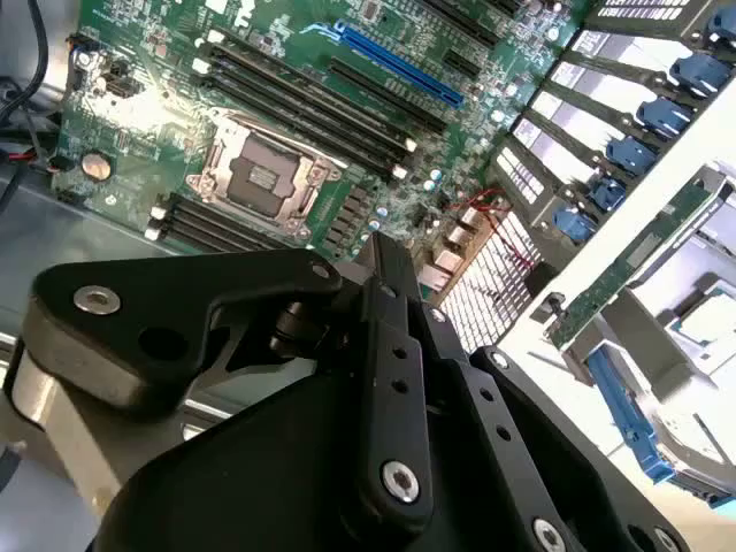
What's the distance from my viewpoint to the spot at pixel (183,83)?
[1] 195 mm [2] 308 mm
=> 2
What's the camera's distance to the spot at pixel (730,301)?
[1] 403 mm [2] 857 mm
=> 1
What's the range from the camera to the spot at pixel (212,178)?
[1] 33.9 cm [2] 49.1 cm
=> 1
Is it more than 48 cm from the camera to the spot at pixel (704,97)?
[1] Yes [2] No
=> 2
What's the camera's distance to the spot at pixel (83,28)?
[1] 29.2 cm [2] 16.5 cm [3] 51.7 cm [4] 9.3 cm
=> 1
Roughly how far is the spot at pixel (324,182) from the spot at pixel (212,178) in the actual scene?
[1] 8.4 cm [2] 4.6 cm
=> 1
